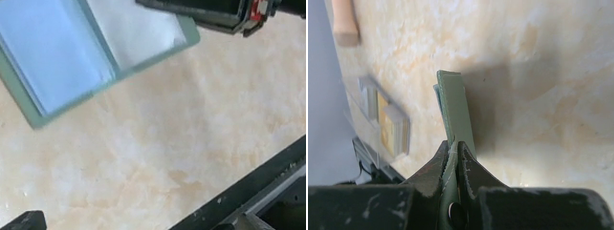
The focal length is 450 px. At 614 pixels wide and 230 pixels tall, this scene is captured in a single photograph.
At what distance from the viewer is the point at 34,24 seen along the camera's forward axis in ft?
1.19

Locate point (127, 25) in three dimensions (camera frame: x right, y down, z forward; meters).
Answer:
(-0.021, -0.071, 0.376)

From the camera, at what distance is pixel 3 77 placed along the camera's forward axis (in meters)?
0.36

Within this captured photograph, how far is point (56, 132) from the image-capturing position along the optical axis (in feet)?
1.25

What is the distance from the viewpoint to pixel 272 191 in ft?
1.91

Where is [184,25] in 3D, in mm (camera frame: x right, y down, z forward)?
(24, -70, 373)

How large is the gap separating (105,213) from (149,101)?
0.12 metres

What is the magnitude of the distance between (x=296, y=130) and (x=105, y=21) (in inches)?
14.89

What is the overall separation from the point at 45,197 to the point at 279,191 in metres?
0.34

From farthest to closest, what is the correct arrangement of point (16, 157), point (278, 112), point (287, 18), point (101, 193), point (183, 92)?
point (287, 18)
point (278, 112)
point (183, 92)
point (101, 193)
point (16, 157)

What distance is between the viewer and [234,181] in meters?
0.54

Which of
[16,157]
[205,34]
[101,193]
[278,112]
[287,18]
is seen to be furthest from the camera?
[287,18]

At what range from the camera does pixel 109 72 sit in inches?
15.22

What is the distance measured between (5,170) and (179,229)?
7.96 inches

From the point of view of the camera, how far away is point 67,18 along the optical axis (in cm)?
37.2

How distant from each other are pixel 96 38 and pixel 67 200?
13.7 cm

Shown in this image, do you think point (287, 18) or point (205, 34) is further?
point (287, 18)

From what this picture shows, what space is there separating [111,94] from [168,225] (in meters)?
0.14

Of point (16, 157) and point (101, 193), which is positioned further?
point (101, 193)

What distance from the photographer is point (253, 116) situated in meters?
0.58

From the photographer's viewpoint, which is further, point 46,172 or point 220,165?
point 220,165

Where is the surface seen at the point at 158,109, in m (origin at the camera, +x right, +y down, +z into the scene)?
(0.005, -0.004, 0.470)

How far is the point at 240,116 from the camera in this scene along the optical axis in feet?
1.85
